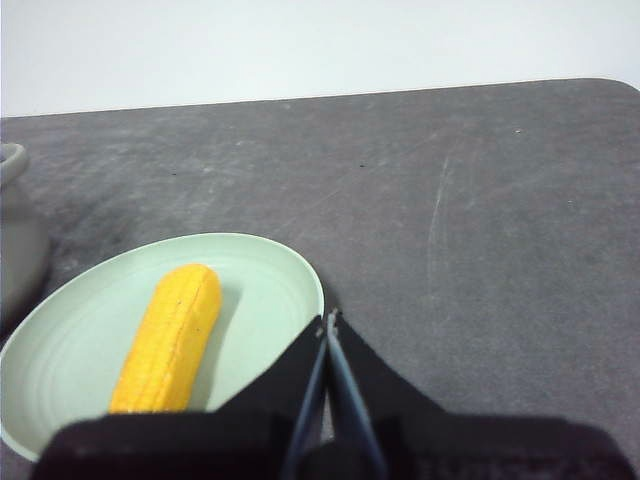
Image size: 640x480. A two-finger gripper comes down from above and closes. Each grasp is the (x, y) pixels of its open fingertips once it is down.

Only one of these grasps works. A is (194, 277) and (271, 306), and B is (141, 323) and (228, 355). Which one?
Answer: B

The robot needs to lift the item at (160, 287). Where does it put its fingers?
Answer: [[127, 347], [233, 345]]

